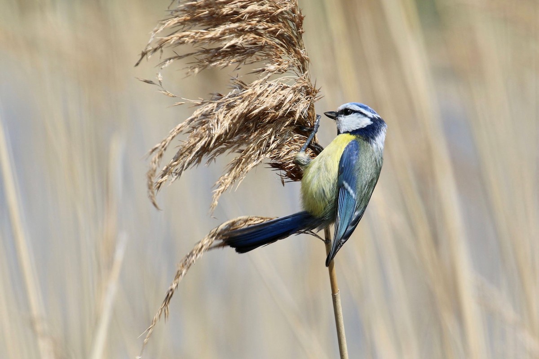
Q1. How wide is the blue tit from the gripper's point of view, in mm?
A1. 45 millimetres

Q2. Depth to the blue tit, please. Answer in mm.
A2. 390 millimetres

